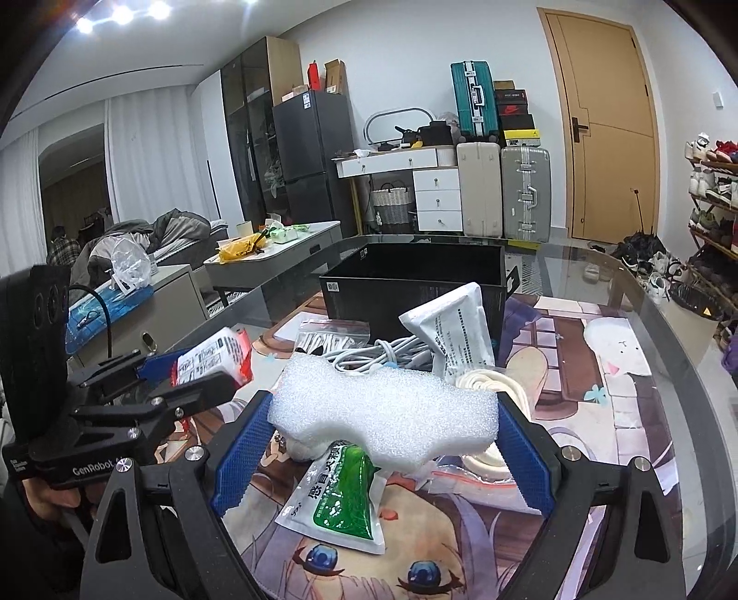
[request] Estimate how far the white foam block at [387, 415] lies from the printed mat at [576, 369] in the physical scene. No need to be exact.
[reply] 21 cm
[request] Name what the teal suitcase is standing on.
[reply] A pale suitcase
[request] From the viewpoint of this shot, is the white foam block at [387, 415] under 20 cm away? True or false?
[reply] true
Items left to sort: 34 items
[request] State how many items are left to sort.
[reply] 34 items
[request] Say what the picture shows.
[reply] A robot-style gripper is holding white foam above a cluttered table in a lived-in room.
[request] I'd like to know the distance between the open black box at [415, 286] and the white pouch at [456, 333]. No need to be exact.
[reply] 6 cm
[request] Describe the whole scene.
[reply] A gripper holds a piece of white foam over a glass table covered with an anime-style printed mat, where packets, coiled cords and an open black box are laid out. Another gripper on the left holds a small red and white packet. Behind the table are a white desk, stacked suitcases, a dark fridge, a wooden door and a rack of shoes.
